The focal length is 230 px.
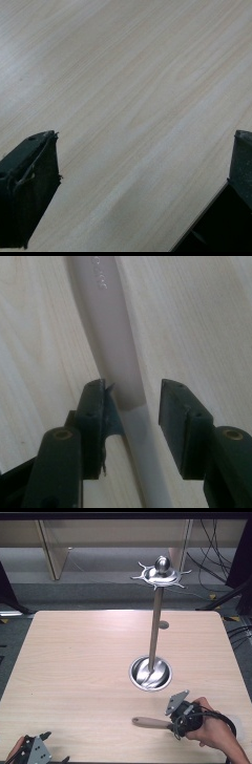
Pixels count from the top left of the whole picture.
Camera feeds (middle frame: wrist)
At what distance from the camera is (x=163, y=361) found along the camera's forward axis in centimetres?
13.2

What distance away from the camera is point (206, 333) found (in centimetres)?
13.6

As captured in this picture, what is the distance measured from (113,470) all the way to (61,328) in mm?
84

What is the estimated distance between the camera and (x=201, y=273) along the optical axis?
13.8 centimetres

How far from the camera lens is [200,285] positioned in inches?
5.41

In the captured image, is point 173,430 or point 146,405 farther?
point 146,405

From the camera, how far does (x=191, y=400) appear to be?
0.081m

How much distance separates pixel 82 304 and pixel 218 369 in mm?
87

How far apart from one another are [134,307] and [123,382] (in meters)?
0.044

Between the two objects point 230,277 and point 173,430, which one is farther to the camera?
point 230,277

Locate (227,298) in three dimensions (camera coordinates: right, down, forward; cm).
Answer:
(6.0, -5.0, 13.9)

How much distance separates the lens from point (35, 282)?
0.414 feet

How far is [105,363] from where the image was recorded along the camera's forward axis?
0.127 metres

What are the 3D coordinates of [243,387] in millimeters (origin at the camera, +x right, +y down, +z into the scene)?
(68, 3, 137)

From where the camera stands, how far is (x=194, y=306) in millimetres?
136

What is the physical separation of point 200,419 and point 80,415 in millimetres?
37

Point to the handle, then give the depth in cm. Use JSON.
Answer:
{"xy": [116, 335], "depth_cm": 12.9}

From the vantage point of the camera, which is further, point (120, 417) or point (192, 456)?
point (120, 417)
